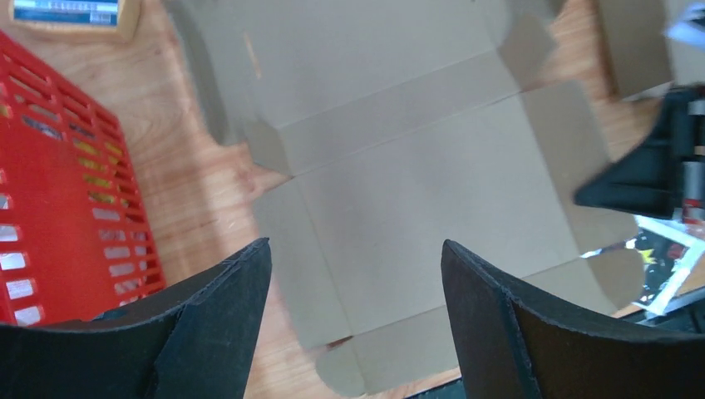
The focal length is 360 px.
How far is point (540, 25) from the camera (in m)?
0.423
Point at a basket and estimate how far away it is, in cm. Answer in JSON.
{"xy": [79, 261], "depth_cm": 24.4}
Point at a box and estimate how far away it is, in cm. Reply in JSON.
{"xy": [429, 155], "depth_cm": 40.8}
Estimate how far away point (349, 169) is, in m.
0.402
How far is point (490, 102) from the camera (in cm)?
41.5
